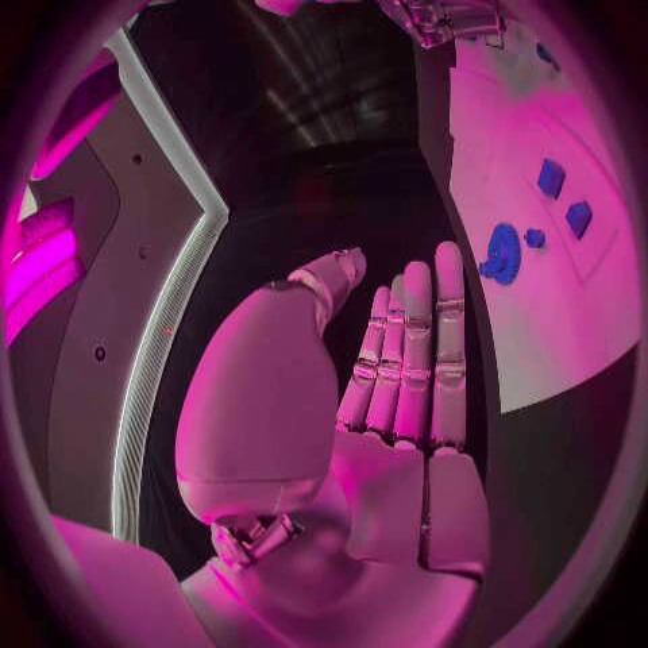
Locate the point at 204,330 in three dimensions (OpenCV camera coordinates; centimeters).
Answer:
(-76.3, 3.1, 99.9)

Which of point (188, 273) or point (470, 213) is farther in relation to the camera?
point (188, 273)

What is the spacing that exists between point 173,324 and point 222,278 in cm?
51.8

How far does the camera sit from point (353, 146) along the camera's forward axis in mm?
887

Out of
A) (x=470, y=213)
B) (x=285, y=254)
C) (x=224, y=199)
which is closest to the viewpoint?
(x=470, y=213)

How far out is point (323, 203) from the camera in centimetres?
94.7

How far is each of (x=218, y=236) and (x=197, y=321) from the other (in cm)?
67.4

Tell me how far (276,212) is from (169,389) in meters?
1.233

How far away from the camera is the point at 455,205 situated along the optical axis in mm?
304

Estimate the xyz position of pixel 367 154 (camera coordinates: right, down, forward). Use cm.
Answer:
(24.7, -80.5, 89.2)

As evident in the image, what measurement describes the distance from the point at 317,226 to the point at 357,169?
1.338 feet

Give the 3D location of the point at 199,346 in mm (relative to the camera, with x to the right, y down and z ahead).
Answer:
(-790, 111, 974)

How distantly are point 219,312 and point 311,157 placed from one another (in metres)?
0.987

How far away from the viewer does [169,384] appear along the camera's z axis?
0.986 m

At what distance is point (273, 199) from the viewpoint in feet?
3.880

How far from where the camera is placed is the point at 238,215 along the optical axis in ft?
4.371

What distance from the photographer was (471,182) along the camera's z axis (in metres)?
0.210

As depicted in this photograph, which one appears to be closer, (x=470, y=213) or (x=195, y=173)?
(x=470, y=213)

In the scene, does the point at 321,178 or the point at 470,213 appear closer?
the point at 470,213

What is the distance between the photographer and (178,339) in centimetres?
109.5

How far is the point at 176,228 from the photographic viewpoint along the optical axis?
1.123m

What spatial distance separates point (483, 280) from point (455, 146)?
0.217 metres

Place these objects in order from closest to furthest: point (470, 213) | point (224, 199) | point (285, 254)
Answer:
point (470, 213) → point (285, 254) → point (224, 199)
